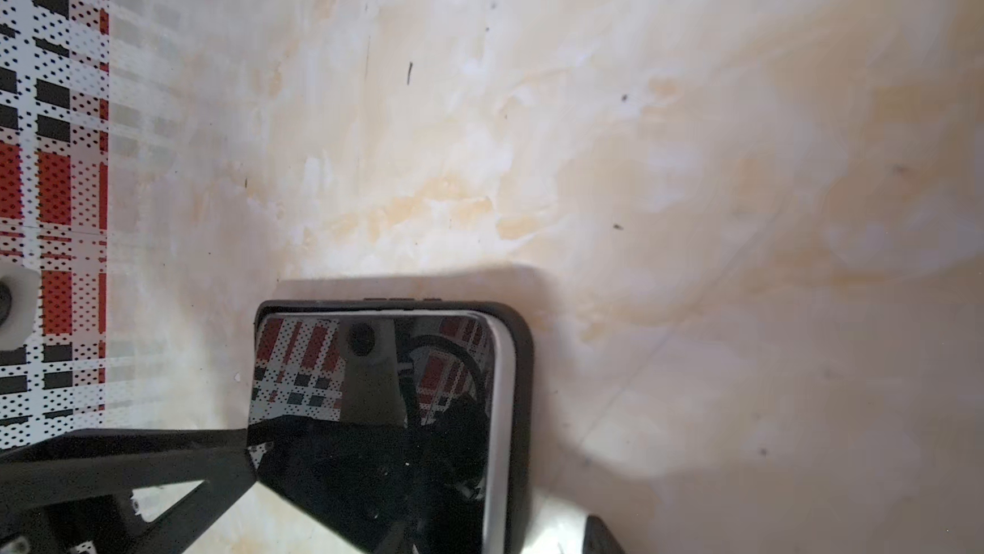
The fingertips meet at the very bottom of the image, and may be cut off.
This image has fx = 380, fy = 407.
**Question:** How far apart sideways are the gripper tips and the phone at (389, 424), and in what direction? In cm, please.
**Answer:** 3.1 centimeters to the left.

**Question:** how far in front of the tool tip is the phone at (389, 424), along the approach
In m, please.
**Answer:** ~0.032 meters.

